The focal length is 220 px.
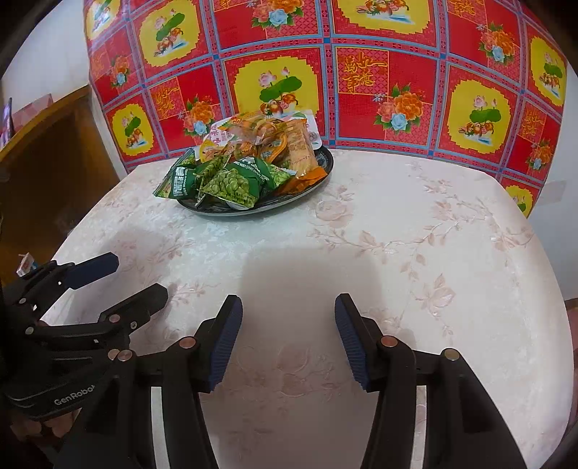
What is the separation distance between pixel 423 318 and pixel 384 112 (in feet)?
0.822

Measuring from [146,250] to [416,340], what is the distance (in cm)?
22.6

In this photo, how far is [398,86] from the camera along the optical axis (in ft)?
0.660

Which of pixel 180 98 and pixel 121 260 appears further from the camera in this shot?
pixel 180 98

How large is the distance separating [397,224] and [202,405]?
0.618ft

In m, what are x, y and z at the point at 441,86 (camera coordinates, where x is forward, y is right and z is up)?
(0.178, 0.193, 0.198)

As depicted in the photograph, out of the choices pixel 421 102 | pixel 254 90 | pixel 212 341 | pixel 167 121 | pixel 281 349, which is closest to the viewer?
pixel 212 341

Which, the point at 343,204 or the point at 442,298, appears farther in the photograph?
the point at 343,204

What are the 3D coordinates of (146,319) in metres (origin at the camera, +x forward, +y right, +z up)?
(0.109, -0.087, -0.048)

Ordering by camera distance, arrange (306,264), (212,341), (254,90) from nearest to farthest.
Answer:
(212,341) < (306,264) < (254,90)

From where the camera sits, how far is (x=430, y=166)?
9.10 inches

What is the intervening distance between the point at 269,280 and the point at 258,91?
0.824 feet

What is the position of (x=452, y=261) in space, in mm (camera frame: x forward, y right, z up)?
(133, 122, -14)

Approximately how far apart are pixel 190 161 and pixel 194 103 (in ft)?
0.530

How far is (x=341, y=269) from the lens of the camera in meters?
0.146

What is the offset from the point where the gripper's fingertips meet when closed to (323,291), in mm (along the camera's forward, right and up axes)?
(6, 20, 5)

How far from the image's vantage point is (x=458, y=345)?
0.305ft

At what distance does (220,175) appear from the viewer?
15.8cm

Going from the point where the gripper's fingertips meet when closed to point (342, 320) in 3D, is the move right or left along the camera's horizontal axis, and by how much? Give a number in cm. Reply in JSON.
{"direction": "right", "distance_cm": 2.5}

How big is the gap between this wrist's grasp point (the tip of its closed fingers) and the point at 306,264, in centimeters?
3.2

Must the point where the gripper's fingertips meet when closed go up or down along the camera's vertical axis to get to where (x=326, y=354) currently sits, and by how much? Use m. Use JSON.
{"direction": "down", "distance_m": 0.024}

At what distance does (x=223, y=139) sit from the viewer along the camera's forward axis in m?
0.246

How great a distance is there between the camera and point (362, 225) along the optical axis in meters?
0.173

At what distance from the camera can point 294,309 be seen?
0.422 ft

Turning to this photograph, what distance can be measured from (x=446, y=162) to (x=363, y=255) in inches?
8.79

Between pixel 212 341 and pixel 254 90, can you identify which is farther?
pixel 254 90

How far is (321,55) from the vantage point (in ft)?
0.645
